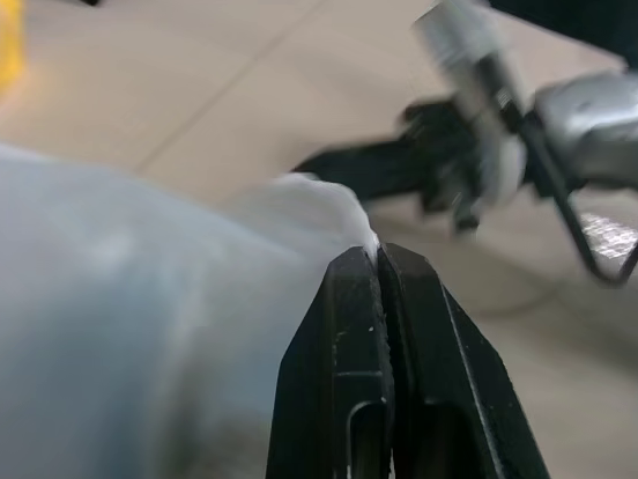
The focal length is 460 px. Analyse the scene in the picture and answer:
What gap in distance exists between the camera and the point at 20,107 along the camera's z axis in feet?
0.907

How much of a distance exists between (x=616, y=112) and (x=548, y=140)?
34 mm

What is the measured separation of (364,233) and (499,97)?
12.3 centimetres

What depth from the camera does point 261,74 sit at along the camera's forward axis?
1.173 ft

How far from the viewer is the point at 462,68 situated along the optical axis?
0.188m

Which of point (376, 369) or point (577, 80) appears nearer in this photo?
point (376, 369)

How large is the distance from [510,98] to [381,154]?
0.217ft

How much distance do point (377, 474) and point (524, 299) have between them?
21.9 centimetres

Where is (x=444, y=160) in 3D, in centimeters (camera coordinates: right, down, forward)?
(6.1, -3.9, 22.0)

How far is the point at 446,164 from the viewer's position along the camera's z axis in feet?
0.722

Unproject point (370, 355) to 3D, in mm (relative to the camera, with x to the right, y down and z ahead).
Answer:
(7, 16, 63)

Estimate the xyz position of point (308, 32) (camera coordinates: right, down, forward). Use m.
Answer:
(-0.010, -0.192, 0.421)

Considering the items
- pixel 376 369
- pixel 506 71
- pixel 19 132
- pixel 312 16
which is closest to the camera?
pixel 376 369

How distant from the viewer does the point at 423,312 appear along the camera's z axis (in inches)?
2.75

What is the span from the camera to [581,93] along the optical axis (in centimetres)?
20.7

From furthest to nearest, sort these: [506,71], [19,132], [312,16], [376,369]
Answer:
[312,16] → [19,132] → [506,71] → [376,369]

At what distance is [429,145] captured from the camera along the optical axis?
225 millimetres

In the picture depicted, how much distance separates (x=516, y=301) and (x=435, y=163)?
9.3 cm

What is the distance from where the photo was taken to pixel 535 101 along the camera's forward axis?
0.206 meters

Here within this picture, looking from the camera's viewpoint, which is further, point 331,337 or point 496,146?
point 496,146

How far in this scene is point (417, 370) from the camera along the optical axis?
0.062 meters

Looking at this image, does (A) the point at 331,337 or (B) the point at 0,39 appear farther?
(B) the point at 0,39

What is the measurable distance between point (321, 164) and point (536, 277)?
0.143 meters
